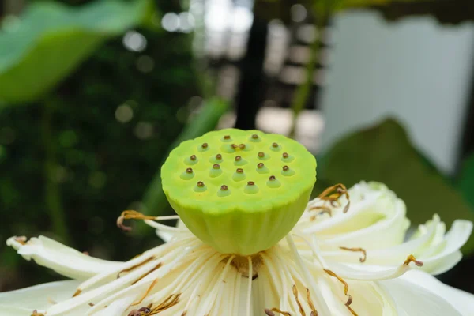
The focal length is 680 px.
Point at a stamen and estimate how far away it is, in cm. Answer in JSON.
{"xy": [130, 216], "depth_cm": 17.7}
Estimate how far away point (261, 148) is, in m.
0.17
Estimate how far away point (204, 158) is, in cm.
16.4
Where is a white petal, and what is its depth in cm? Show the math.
Position in the image: (61, 257)
Opposite edges: (6, 242), (118, 265)
Apparent size = √((118 − 6)² + (265 − 242)²) = 114 px
Real size ≈ 2.9 cm
Distance = focal length × real size ÷ apparent size = 680 × 2.9 ÷ 114 = 17.3 cm
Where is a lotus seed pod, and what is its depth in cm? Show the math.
Position in the image: (238, 187)
Opposite edges: (163, 187), (311, 187)
Apparent size = 311 − 163 = 148 px
Real size ≈ 3.4 cm
Distance = focal length × real size ÷ apparent size = 680 × 3.4 ÷ 148 = 15.6 cm
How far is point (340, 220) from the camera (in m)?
0.18
